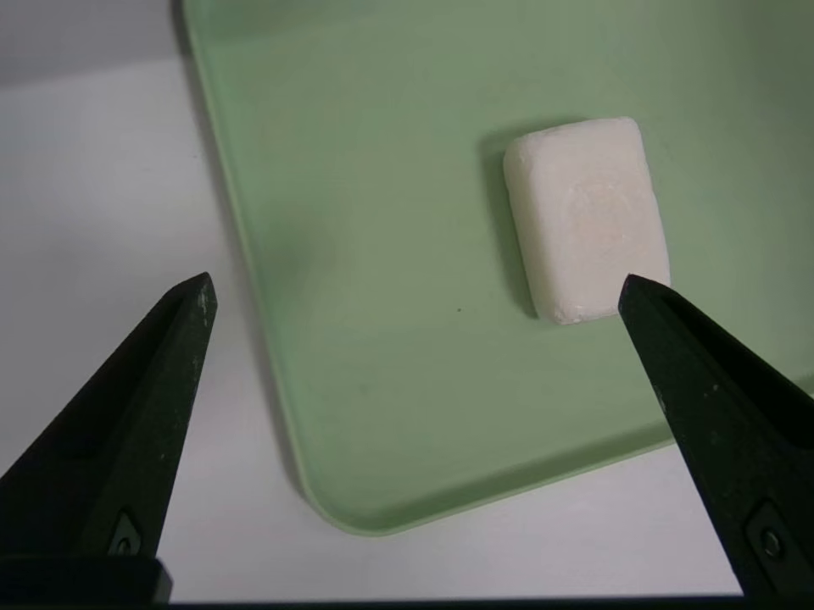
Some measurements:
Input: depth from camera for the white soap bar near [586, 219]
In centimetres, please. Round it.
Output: around 24 centimetres
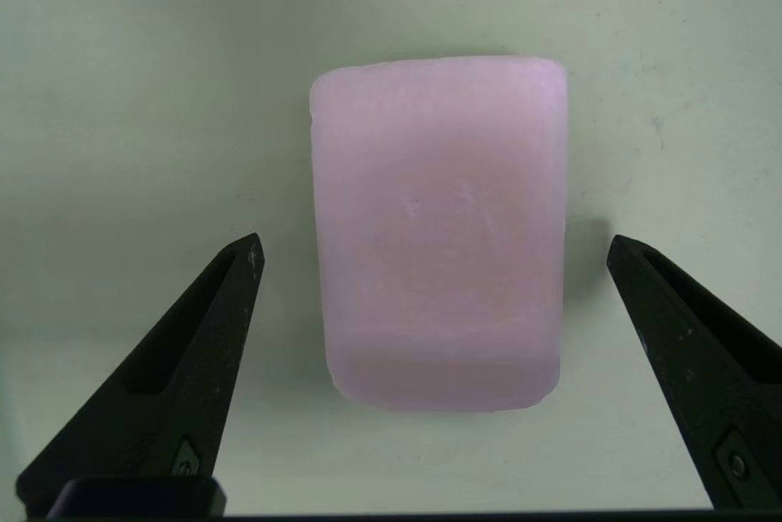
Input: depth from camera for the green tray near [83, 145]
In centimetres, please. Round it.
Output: around 14 centimetres
